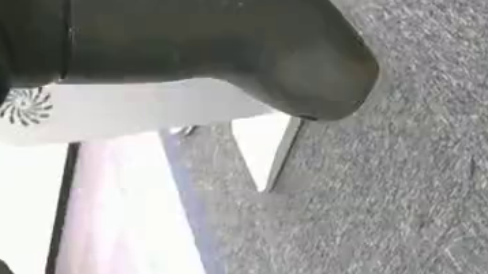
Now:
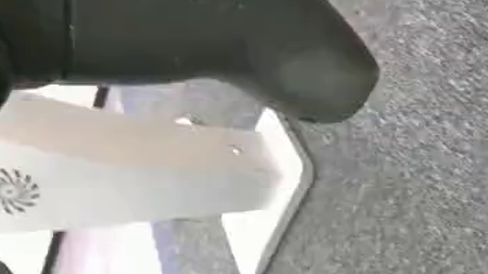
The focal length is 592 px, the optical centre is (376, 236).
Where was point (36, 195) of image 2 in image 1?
[49, 106]
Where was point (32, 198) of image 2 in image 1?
[45, 109]
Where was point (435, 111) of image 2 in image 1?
out of view
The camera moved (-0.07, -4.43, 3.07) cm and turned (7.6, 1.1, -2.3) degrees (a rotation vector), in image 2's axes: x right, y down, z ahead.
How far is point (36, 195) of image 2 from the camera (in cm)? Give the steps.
In image 1: (49, 106)
Lens distortion: small
Corrected for the turn = (49, 106) rotated by (-7.6, -1.1, 2.3) degrees = (45, 172)
Disparity in y = 172 - 195 = -23 px
Pixels from centre = 172 - 236 = -64 px
Depth = (focal length * move down - pixels from centre * move ahead) / disparity = (592 * (-4.43) - (-64) * 3.07) / (-23) = (-2622.56 - (-196.48)) / (-23) = -2426.08 / (-23) = 105.5 cm
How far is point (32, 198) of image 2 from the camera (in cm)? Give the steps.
In image 1: (45, 109)
Lens distortion: small
Corrected for the turn = (45, 109) rotated by (-7.6, -1.1, 2.3) degrees = (41, 175)
Disparity in y = 175 - 198 = -23 px
Pixels from centre = 175 - 236 = -61 px
Depth = (focal length * move down - pixels from centre * move ahead) / disparity = (592 * (-4.43) - (-61) * 3.07) / (-23) = (-2622.56 - (-187.27)) / (-23) = -2435.29 / (-23) = 105.9 cm
